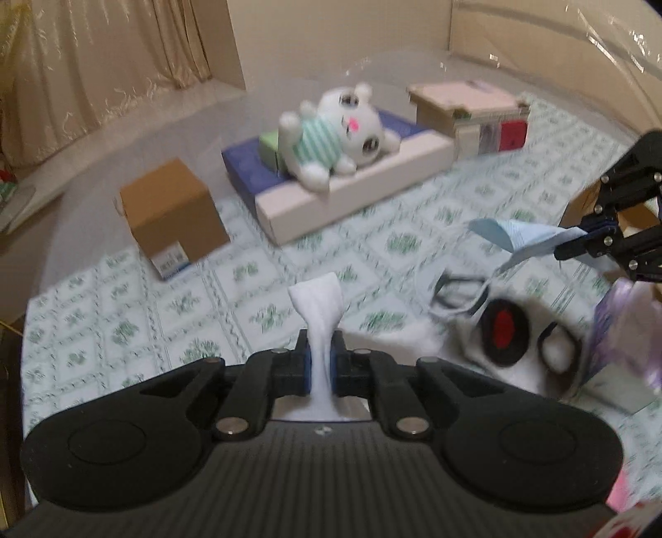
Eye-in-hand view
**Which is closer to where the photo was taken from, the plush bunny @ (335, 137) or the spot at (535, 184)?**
plush bunny @ (335, 137)

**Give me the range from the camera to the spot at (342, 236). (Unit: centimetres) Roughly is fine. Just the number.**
43

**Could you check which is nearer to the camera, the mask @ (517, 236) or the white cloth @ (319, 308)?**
white cloth

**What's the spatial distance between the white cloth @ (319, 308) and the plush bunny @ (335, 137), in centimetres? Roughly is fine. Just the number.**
32

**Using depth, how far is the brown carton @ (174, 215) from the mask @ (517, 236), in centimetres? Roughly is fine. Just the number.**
38

